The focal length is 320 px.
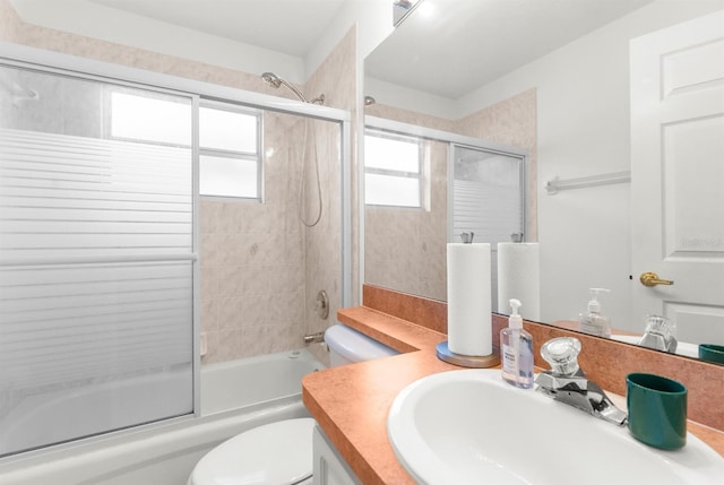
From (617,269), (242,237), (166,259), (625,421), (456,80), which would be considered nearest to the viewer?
(625,421)

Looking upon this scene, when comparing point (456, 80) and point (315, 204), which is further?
point (315, 204)

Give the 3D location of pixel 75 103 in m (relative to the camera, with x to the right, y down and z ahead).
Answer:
(-1.09, -0.53, 1.21)

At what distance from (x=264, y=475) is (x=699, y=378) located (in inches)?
45.4

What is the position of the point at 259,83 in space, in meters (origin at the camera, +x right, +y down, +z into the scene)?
(-0.75, -1.17, 2.33)

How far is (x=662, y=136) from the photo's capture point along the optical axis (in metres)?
0.62

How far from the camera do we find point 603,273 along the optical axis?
714 mm

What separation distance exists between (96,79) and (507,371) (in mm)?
1720

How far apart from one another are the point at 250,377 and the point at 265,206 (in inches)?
48.3

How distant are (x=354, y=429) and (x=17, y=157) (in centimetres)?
149

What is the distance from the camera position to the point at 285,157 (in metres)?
2.46

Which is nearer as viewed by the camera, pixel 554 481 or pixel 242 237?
pixel 554 481

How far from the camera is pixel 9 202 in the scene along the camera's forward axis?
3.67 ft

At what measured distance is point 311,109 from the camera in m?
1.74

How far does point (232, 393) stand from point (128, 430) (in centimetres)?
89

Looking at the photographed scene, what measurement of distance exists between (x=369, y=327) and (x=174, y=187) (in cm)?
102

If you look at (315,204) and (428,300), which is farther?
(315,204)

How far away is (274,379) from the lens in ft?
7.57

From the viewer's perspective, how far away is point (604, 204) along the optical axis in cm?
71

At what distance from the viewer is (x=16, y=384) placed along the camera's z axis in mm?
1147

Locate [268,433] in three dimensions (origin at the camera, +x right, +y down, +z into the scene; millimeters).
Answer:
(-365, 748, 1247)

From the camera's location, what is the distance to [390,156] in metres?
1.49

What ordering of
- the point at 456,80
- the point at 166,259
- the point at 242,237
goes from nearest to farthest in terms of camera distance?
the point at 456,80 → the point at 166,259 → the point at 242,237
